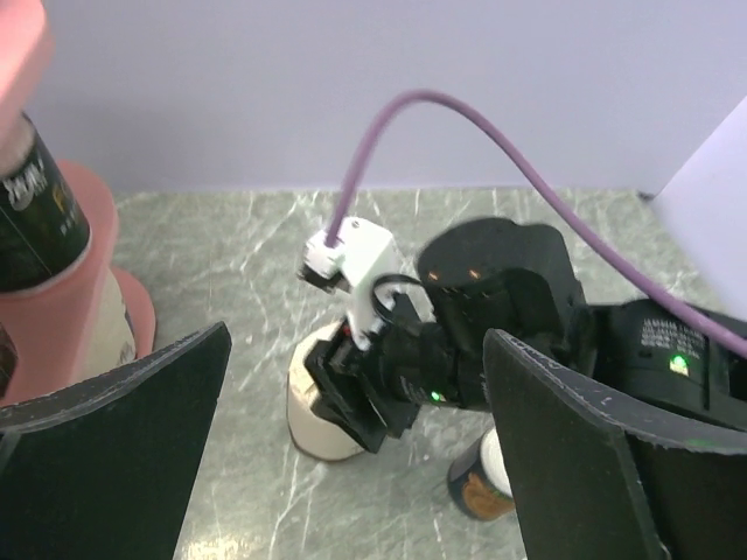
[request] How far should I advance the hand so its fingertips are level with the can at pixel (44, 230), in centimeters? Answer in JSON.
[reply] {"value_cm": 15.0}
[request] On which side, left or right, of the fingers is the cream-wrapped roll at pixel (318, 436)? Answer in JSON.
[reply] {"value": "left"}
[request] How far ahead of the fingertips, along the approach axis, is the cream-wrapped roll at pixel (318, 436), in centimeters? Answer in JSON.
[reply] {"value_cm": 9.4}
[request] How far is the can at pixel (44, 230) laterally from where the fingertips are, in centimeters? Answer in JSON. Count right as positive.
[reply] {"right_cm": -23.0}
